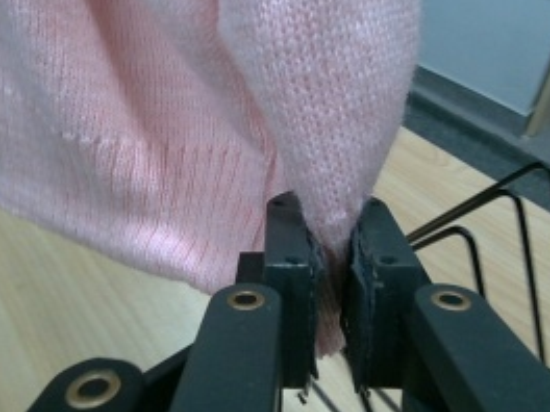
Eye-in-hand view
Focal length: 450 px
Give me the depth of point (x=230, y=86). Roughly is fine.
12 centimeters.
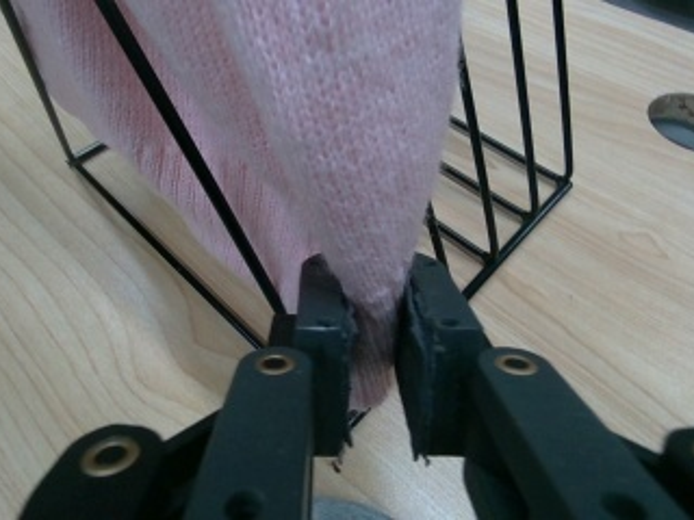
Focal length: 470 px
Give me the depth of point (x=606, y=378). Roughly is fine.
18 centimeters.
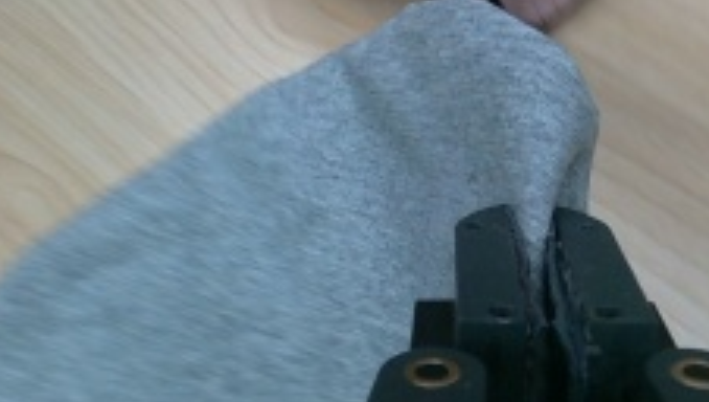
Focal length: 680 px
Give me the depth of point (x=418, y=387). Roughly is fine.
7 centimeters.
